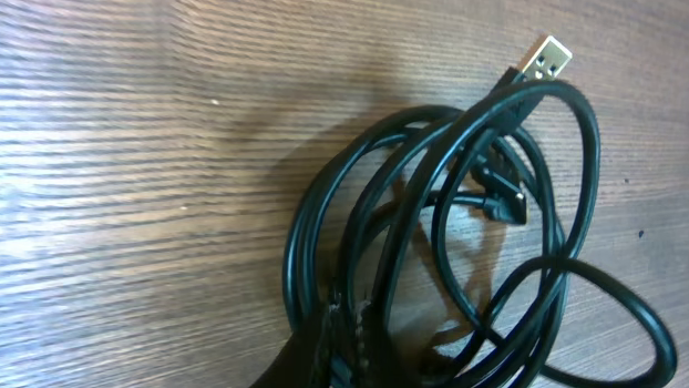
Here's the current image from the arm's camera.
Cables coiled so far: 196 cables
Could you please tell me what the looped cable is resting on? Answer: The cable is resting on a brown surface with a wood grain pattern.
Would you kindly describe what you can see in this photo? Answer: A black cable with a metal-tipped USB plug lies in loose loops on a brown, wood-grained surface. A dark, blurry shape is at the bottom edge, and the left side of the surface is empty.
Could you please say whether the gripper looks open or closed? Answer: It isn't clear from this view.
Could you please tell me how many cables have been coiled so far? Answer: So far, 196 cables have been coiled.
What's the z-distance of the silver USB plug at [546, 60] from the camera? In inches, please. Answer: 4.9 in
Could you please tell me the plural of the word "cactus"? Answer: Cacti or cactuses
